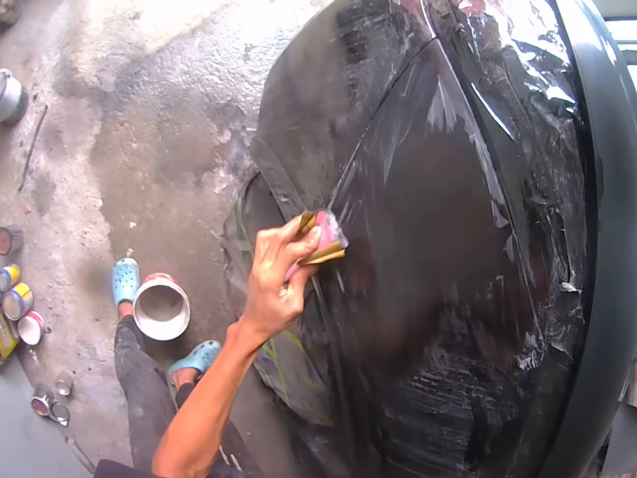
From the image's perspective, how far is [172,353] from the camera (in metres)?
1.02

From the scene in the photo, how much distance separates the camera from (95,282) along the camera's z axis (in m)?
0.88

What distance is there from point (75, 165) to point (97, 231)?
9.83 inches

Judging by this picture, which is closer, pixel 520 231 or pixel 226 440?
pixel 520 231

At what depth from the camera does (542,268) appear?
0.685 ft

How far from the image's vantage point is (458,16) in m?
0.22

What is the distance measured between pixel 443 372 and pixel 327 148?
0.29 meters

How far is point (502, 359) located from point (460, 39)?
315 mm

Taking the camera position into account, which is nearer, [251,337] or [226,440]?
[251,337]

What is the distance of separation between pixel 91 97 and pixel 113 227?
47.8 centimetres

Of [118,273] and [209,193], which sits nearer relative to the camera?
[118,273]

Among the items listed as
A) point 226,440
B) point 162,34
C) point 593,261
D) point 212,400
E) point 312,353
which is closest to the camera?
point 593,261

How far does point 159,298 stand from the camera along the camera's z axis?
0.97 meters

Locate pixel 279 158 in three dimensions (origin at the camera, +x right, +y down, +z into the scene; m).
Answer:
(-0.066, -0.132, 0.487)

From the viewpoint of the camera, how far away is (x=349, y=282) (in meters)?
0.36

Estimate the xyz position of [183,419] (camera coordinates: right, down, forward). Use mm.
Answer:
(-174, 224, 304)

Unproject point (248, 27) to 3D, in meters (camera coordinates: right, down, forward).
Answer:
(-0.304, -0.871, 1.002)

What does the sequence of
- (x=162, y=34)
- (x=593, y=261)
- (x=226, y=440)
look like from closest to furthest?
(x=593, y=261) → (x=226, y=440) → (x=162, y=34)

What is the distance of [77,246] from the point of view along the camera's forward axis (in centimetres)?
82.1

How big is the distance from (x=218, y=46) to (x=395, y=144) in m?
1.07

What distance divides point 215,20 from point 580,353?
1.40m

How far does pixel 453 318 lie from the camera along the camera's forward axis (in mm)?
262

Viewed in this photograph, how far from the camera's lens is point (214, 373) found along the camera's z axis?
0.33m
